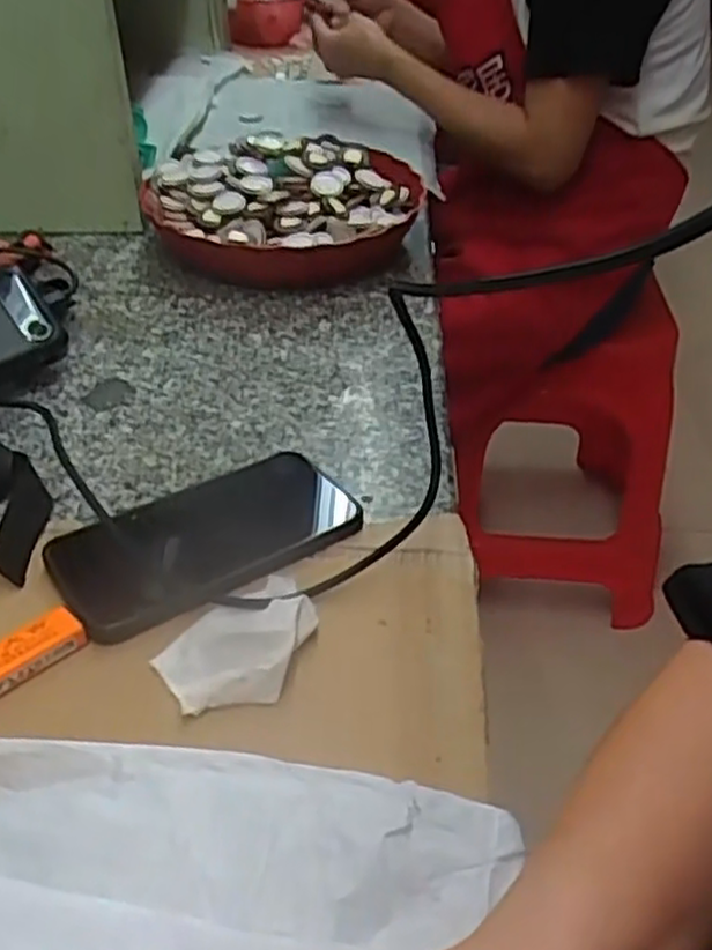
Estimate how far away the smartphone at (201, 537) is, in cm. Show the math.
Edges: (63, 601), (344, 489)
True size parallel to the image plane: about 16.9 cm
Size in pixels = sqrt((344 - 63)^2 + (601 - 489)^2) = 302 px
Focal length: about 850 px
Depth = focal length * true size / size in pixels = 850 * 16.9 / 302 = 47.6 cm
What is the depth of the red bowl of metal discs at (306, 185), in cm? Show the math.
Edges: (140, 197), (430, 197)
True size parallel to the image plane: about 26.5 cm
Size in pixels = 430 - 140 = 290 px
Depth = focal length * true size / size in pixels = 850 * 26.5 / 290 = 77.7 cm
